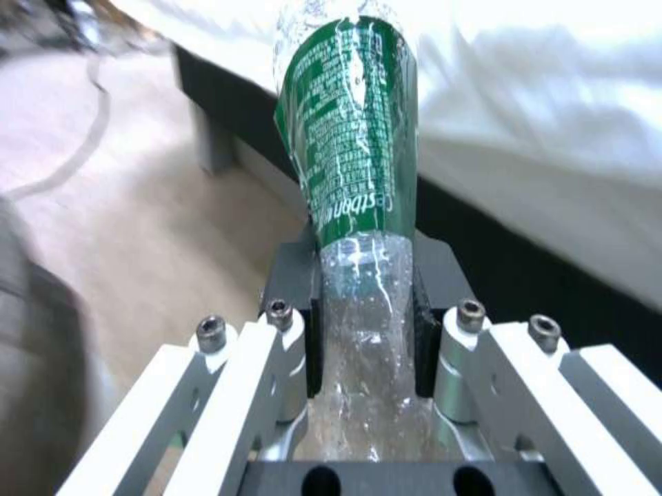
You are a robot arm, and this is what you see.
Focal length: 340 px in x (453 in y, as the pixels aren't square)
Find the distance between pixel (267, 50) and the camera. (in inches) about 18 inches
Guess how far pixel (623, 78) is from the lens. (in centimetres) about 19 centimetres
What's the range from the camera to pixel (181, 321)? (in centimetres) about 64 centimetres
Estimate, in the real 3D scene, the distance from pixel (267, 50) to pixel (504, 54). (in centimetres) about 32 centimetres
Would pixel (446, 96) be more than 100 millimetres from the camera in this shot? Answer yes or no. yes
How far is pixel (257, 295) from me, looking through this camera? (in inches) about 27 inches
